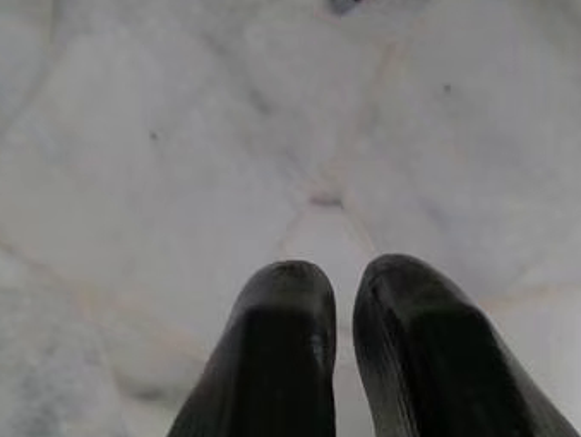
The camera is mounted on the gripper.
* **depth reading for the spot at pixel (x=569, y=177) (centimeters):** 75
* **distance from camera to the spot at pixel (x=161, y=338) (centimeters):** 71
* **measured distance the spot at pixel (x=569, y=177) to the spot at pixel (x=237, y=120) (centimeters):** 36
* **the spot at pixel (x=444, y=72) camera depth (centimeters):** 79
